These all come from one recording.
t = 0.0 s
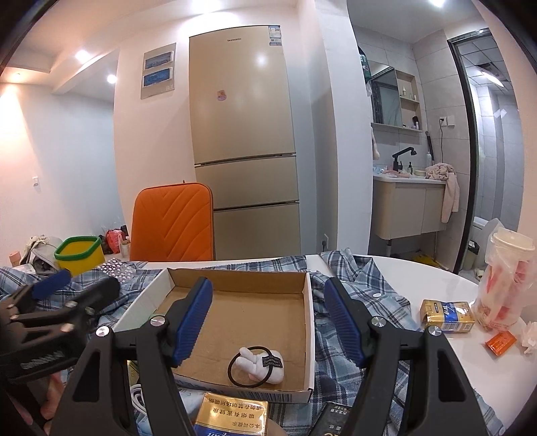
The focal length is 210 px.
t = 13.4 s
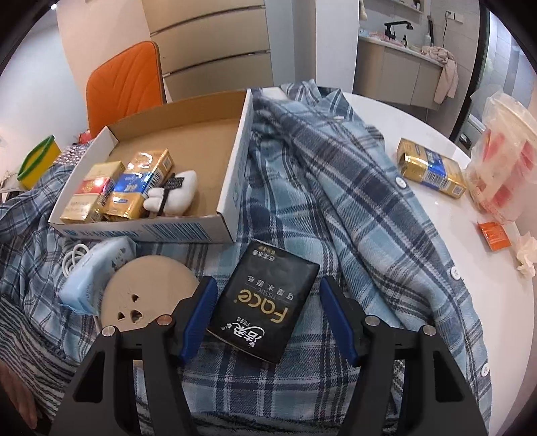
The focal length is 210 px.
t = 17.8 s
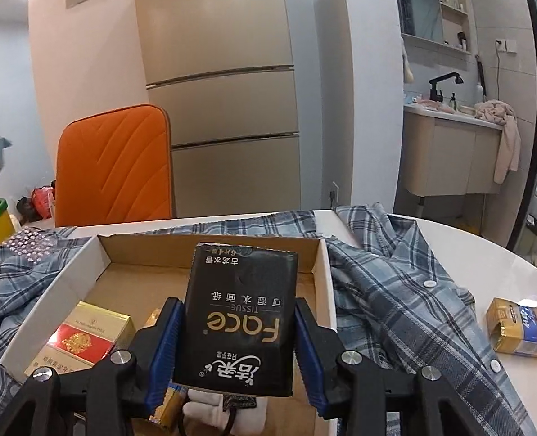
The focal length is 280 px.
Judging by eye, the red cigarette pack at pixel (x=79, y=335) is 0.158 metres from the camera.
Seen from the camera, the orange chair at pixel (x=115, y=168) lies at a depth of 0.434 metres.
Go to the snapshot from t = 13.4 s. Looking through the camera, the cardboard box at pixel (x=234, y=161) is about 0.139 metres away.
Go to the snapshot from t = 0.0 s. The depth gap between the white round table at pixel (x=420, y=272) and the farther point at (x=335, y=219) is 0.877 metres.
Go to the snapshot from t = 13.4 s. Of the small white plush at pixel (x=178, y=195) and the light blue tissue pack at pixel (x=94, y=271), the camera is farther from the small white plush.
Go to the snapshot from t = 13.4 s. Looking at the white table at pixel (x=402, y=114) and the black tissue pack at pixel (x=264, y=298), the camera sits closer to the black tissue pack.
